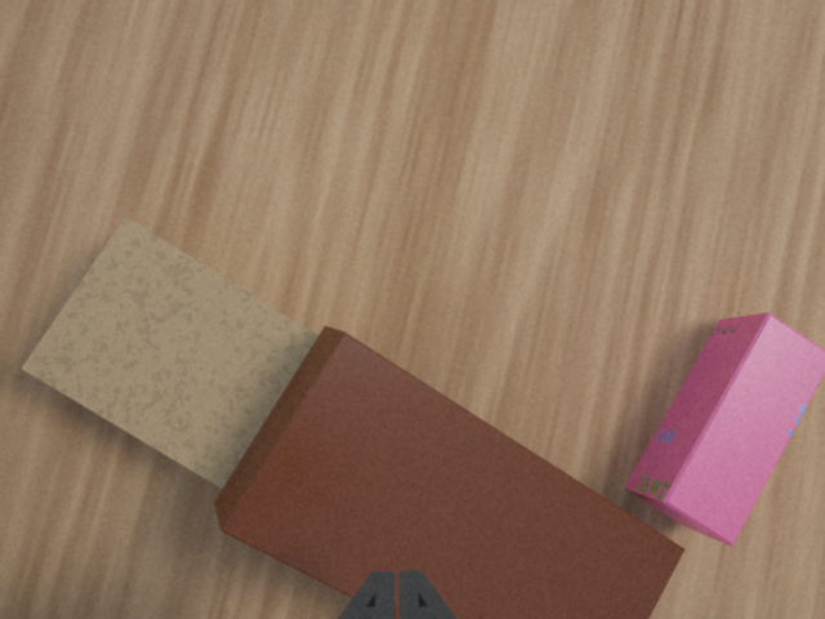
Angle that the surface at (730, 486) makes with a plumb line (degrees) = 90 deg
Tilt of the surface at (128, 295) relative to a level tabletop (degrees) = 0 deg
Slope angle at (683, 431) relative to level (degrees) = 90 deg
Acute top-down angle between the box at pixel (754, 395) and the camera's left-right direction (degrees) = 58 deg
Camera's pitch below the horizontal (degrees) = 82 deg
